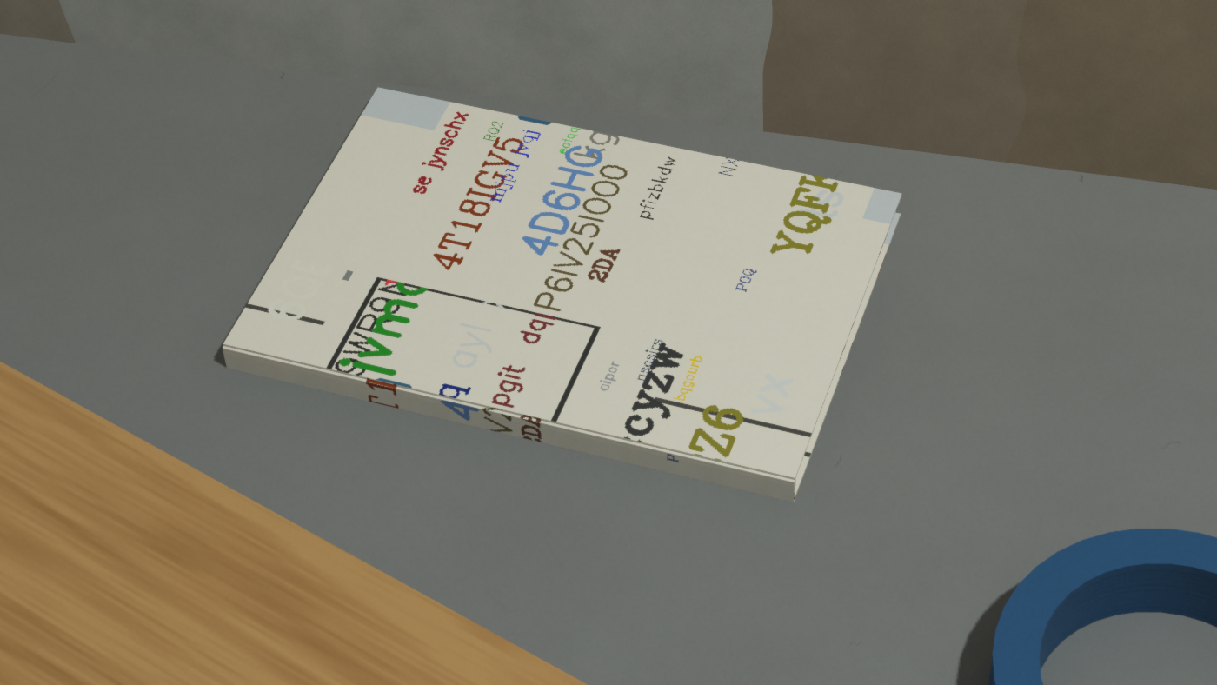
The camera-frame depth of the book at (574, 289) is 33 inches.
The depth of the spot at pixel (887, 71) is 45 inches.
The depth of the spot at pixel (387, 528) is 31 inches.
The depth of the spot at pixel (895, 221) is 34 inches.
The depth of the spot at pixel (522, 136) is 35 inches.
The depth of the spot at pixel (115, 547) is 31 inches.
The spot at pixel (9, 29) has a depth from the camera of 50 inches.
